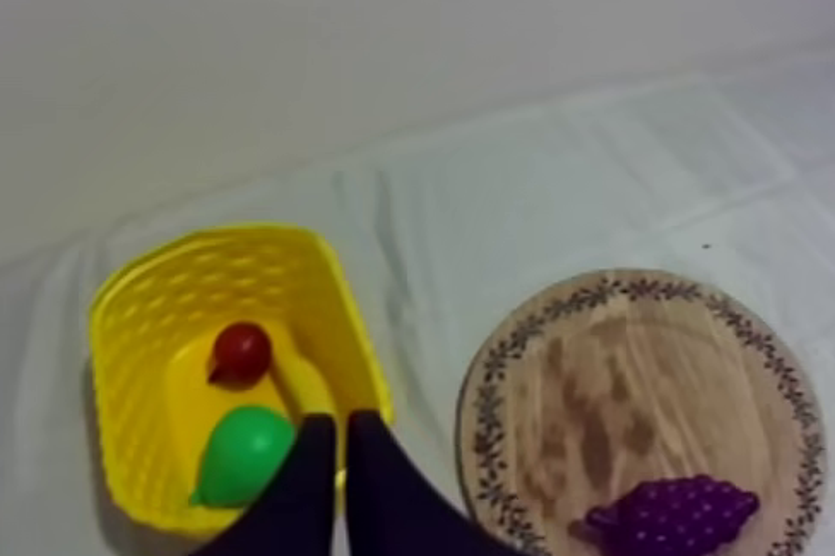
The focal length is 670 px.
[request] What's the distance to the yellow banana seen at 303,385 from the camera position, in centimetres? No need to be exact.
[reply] Approximately 53 cm
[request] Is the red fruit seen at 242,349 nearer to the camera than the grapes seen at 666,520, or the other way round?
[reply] The grapes
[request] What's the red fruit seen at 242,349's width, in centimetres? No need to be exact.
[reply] Approximately 5 cm
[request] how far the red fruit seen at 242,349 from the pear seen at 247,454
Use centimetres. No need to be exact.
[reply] Approximately 10 cm
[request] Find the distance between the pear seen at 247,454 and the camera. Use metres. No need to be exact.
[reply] Approximately 0.45 m
